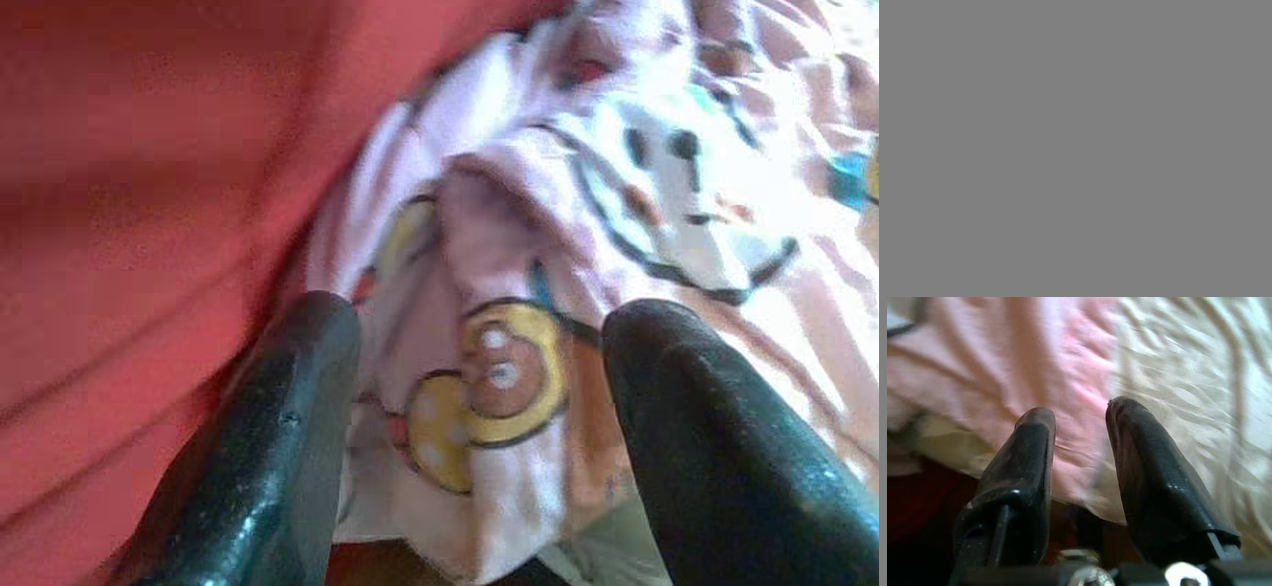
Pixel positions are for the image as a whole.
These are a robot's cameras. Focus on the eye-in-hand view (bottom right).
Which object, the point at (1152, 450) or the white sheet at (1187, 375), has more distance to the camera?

the white sheet at (1187, 375)

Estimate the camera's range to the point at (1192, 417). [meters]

0.285 m

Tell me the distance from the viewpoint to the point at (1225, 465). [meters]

0.278 m

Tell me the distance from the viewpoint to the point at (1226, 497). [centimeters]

28.0 cm

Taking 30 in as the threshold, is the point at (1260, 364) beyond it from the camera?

no

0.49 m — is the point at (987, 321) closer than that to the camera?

yes

